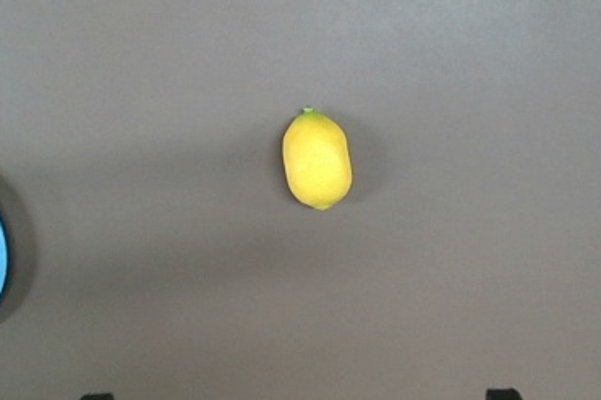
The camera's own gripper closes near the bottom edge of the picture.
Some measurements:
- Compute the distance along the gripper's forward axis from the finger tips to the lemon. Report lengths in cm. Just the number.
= 38.1
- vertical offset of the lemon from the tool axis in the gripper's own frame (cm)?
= 2.4 up
